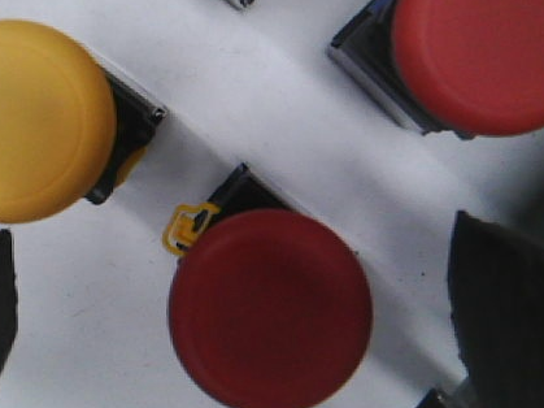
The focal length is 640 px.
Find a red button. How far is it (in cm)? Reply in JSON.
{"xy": [272, 299], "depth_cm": 11.8}
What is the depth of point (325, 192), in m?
0.191
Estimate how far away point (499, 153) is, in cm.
19.1
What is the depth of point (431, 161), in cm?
19.1
